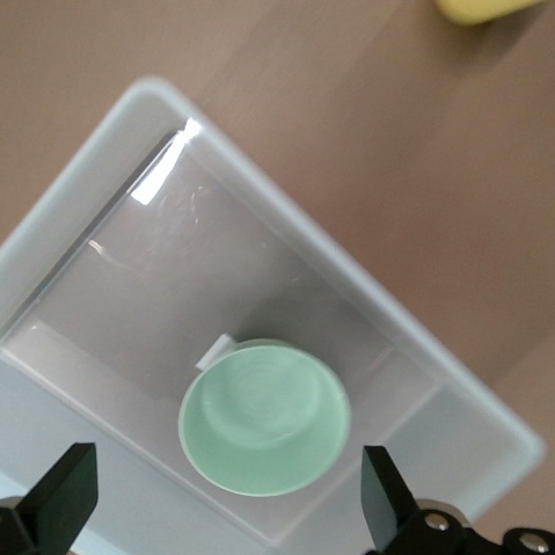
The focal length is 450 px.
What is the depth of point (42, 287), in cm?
32.9
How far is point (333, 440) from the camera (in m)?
0.325
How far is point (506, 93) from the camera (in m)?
0.322
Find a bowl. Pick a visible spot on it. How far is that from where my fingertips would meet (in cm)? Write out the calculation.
Where the fingertips would meet: at (231, 452), depth ≈ 16.4 cm
Bowl: at (265, 431), depth ≈ 36.8 cm
Ahead = object depth - fingertip depth = 36.8 - 16.4 = 20.4 cm
Right of the fingertips ≈ 1.5 cm
Down from the fingertips ≈ 6.0 cm
Total distance = √(ahead² + right² + down²) = √(20.4² + 1.5² + 6.0²) = 21.3 cm
